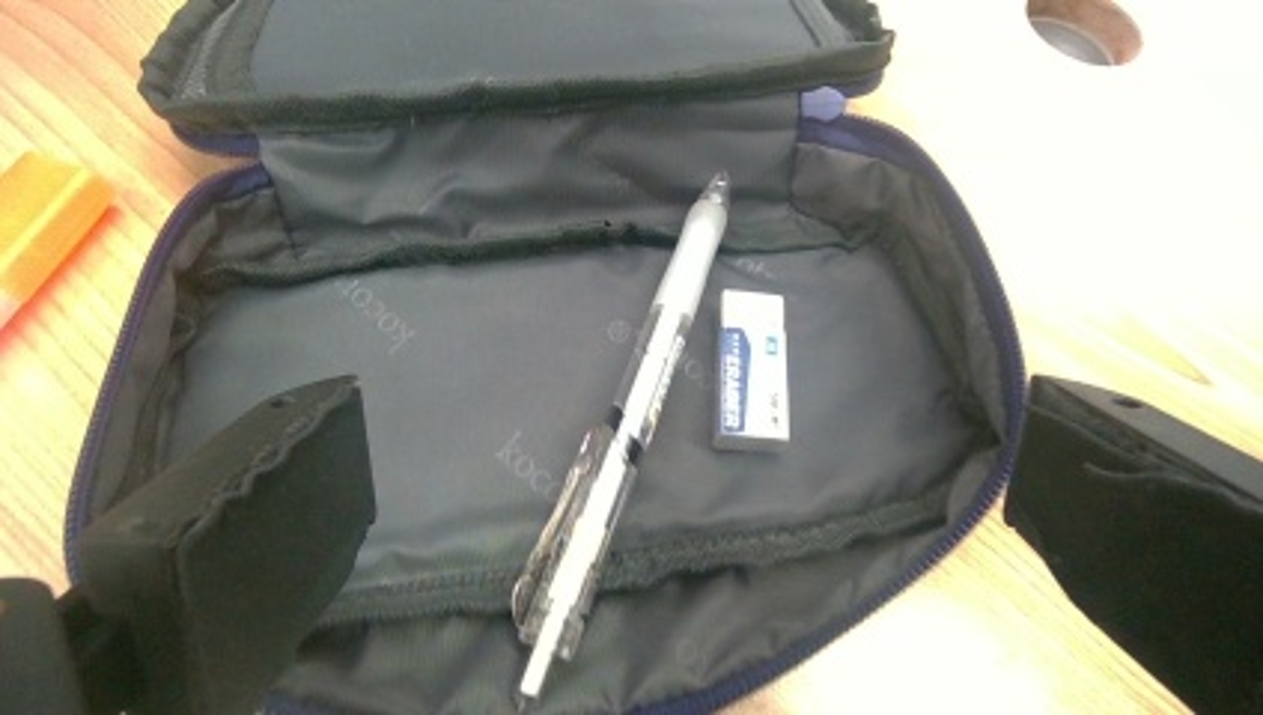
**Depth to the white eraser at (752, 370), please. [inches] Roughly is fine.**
About 7 in.

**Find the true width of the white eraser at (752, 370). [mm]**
Probably around 16 mm.

